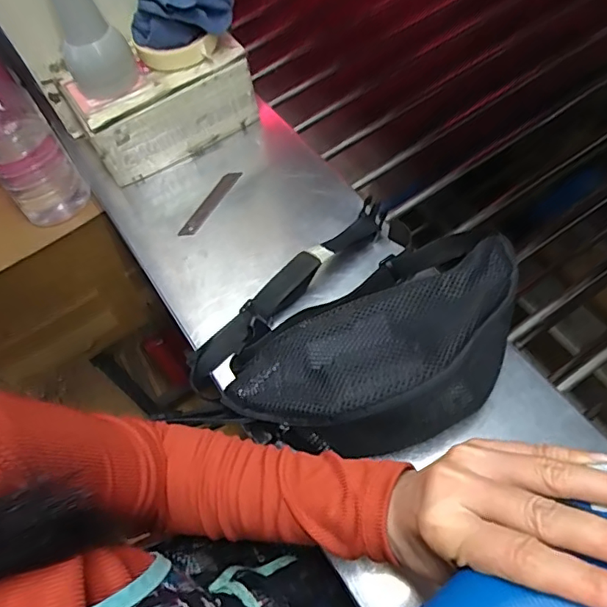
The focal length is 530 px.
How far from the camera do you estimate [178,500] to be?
0.365 metres

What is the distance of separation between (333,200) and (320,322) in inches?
7.56

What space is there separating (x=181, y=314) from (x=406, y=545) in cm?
32.8

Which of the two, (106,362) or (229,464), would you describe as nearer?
(229,464)

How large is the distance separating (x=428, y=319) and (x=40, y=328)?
63.9cm

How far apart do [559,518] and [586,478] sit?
27 mm

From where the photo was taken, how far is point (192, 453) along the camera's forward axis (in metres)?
0.373

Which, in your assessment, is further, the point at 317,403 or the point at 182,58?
the point at 182,58

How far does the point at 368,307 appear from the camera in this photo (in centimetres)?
43.4

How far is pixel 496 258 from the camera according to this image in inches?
16.55

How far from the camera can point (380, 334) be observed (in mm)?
409

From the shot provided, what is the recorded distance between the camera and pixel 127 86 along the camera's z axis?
0.564 m

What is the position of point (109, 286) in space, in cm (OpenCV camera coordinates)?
(-30.3, -2.7, 82.6)

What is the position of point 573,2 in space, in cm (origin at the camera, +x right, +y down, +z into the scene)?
(40.3, -44.9, 78.8)

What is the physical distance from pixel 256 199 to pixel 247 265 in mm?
95

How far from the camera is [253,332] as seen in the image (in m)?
0.479

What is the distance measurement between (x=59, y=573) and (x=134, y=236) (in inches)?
16.89

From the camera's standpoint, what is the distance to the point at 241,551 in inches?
17.62

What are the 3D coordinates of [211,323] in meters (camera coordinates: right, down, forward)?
(-0.091, 0.020, 0.523)

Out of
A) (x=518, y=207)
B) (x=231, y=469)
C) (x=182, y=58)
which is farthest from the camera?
(x=518, y=207)

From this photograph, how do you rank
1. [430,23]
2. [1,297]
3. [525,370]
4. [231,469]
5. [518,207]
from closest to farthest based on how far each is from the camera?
[231,469], [525,370], [1,297], [430,23], [518,207]

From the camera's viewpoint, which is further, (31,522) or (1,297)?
(1,297)

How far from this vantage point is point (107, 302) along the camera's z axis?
2.790 ft
